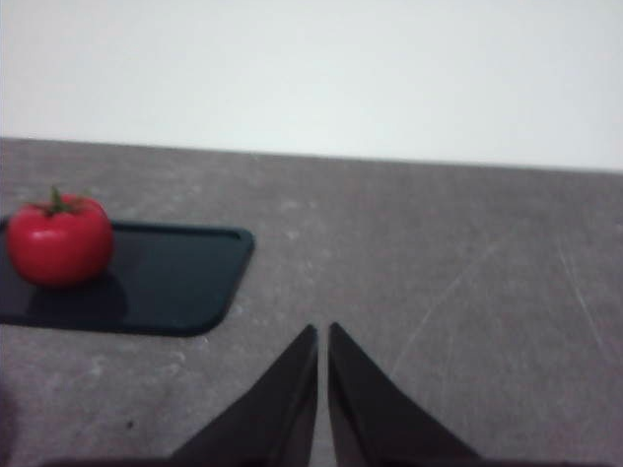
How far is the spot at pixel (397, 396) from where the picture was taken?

8.4cm

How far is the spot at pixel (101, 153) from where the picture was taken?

68.7cm

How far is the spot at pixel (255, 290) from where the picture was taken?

38.5cm

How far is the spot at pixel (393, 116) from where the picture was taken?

66.6cm

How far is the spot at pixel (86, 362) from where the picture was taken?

30.8cm

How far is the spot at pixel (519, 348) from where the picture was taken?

32.9cm

